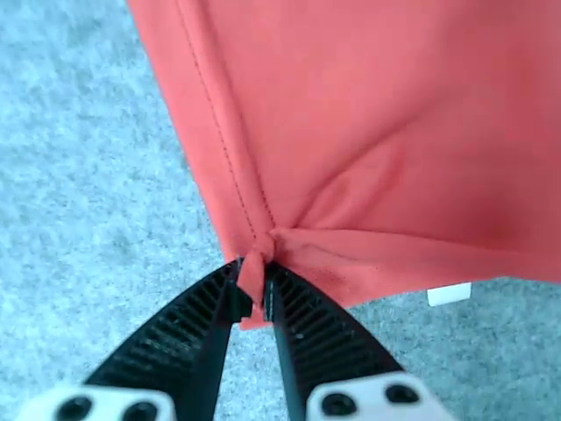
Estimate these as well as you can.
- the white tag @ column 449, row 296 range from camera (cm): 15
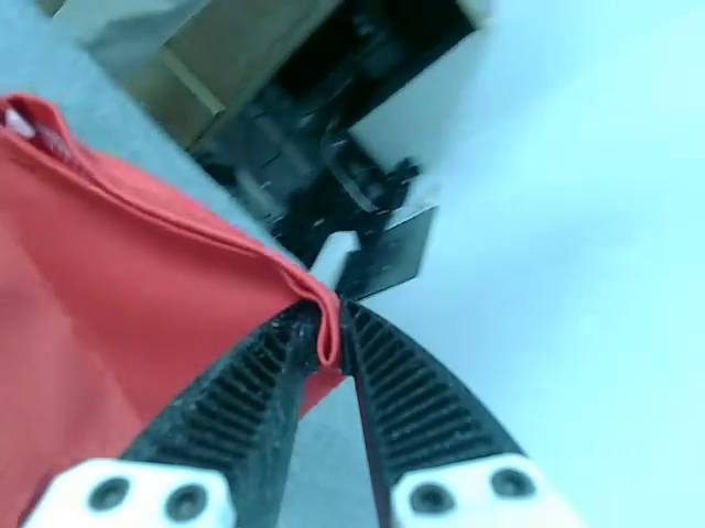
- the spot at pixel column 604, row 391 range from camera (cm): 73
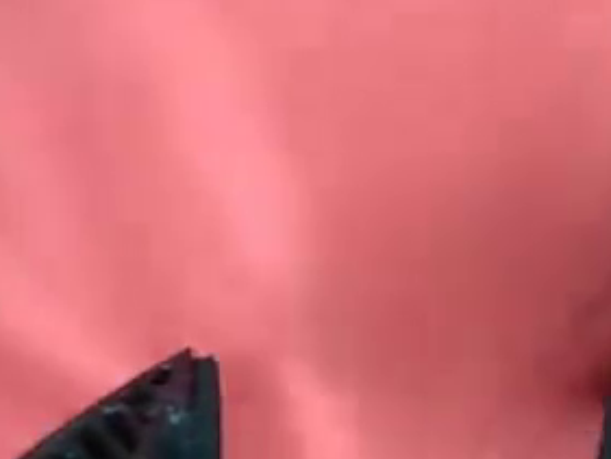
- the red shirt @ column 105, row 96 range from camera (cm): 14
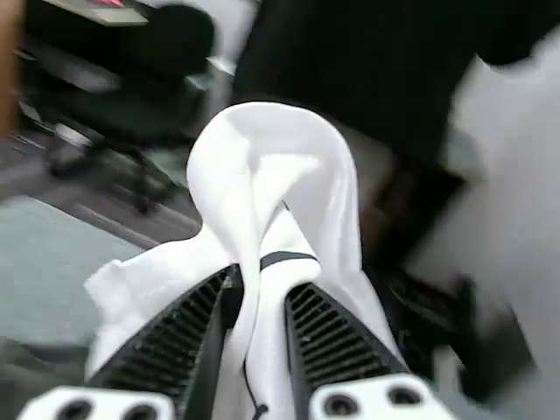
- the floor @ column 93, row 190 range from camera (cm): 179
